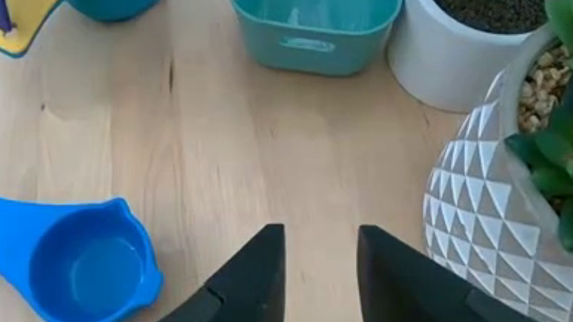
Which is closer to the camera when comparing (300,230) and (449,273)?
(449,273)

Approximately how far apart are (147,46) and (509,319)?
322 millimetres

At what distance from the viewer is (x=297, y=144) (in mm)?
305

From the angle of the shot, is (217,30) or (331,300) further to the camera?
(217,30)

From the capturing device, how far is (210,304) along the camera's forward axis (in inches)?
2.61

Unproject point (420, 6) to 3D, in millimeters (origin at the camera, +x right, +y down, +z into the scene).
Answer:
(76, -87, 271)

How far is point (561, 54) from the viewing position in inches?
7.70

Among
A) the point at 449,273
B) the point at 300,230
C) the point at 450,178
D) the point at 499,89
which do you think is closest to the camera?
the point at 449,273

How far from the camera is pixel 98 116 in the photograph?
0.315 metres

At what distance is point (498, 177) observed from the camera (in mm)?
180

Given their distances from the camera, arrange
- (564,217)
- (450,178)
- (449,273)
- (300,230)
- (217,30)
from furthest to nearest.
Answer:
(217,30)
(300,230)
(450,178)
(564,217)
(449,273)

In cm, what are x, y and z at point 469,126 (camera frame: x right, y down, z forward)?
(8.2, -1.5, 21.4)

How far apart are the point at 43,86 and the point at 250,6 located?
0.153 metres

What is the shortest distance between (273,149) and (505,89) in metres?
0.151

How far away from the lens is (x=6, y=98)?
12.63 inches

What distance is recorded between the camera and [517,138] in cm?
17.2

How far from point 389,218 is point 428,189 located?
1.12 inches

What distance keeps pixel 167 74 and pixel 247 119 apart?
67 mm

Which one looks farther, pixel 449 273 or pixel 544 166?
pixel 544 166

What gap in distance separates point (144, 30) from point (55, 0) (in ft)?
0.236

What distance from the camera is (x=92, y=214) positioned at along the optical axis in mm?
259

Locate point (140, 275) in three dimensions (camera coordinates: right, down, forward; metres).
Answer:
(-0.082, 0.064, 0.264)

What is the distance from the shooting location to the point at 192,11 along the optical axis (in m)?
0.355
